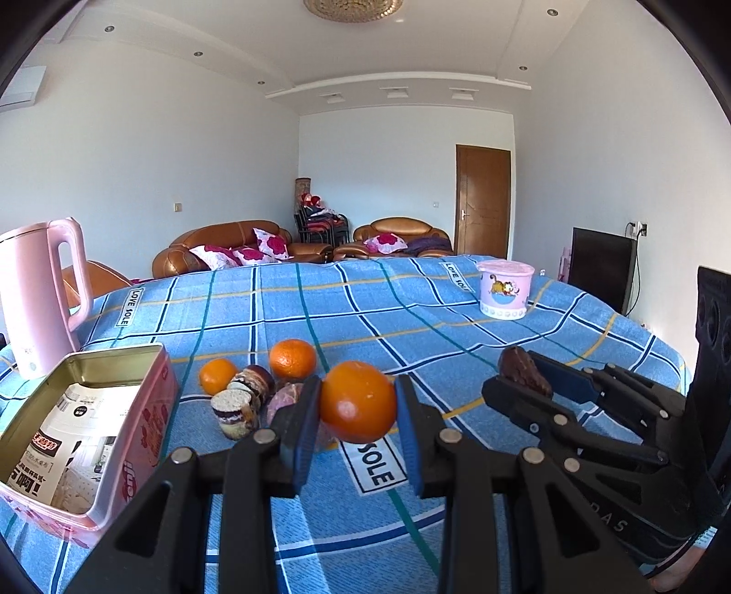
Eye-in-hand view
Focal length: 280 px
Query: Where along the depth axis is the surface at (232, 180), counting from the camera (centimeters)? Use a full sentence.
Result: The estimated depth of the surface at (232, 180) from the camera is 289 cm.
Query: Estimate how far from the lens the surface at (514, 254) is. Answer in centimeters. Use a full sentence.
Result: The surface at (514, 254) appears at a camera distance of 387 cm.
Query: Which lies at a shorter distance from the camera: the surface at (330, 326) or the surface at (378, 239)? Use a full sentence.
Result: Between the surface at (378, 239) and the surface at (330, 326), the nearer to the camera turns out to be the surface at (330, 326).
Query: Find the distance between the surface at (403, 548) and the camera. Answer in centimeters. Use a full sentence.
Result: In this image, the depth of the surface at (403, 548) is roughly 11 cm.
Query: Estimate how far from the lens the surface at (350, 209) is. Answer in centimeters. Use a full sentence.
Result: The distance between the camera and the surface at (350, 209) comes out to 427 cm.
